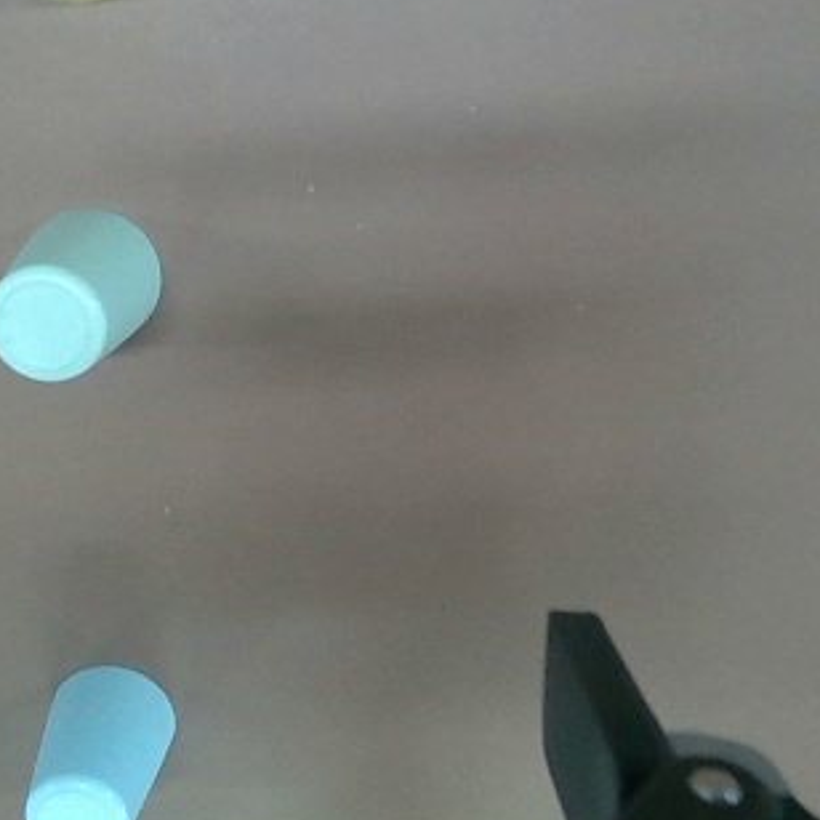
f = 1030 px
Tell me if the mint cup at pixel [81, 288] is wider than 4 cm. yes
